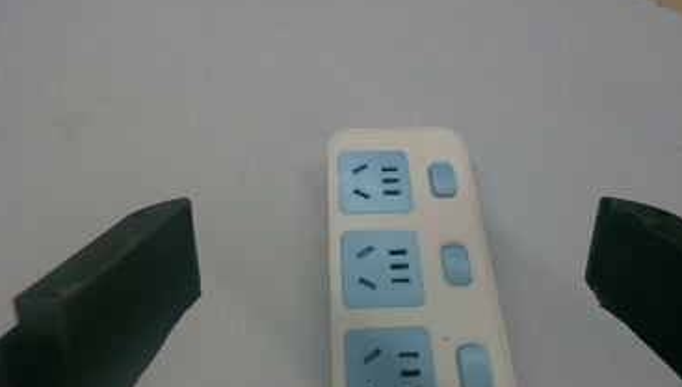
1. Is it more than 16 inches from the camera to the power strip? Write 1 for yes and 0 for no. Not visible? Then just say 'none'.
0
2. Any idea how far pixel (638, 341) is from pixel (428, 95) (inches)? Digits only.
7
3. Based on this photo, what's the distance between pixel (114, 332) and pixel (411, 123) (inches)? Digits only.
8
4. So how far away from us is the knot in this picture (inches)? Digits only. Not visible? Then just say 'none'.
none
